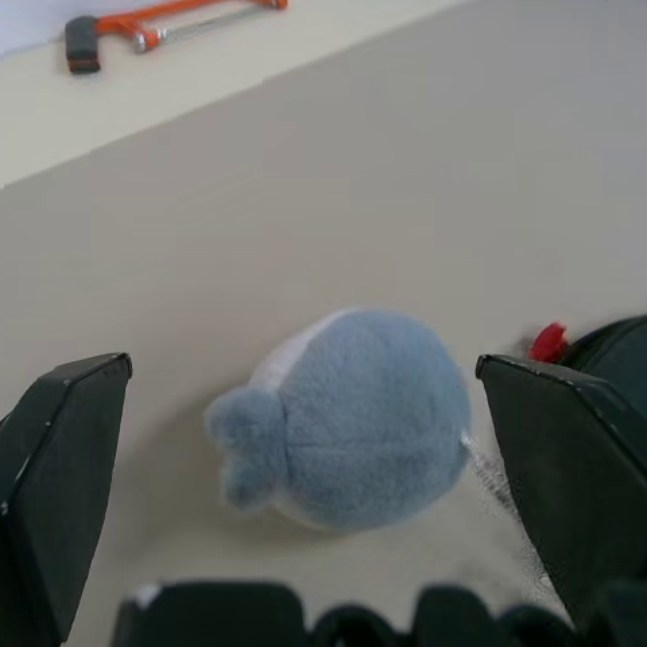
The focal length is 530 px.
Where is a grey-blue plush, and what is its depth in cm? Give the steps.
Position in the image: (341, 432)
Endpoints: (315, 323), (366, 527)
Apparent size = sqrt((366 - 315)**2 + (527 - 323)**2) = 210 px
Physical size ~ 6.2 cm
Distance from the camera = focal length * physical size / apparent size = 530 * 6.2 / 210 = 15.6 cm
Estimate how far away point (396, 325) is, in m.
0.162
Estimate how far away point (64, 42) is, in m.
0.473
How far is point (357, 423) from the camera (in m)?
0.146
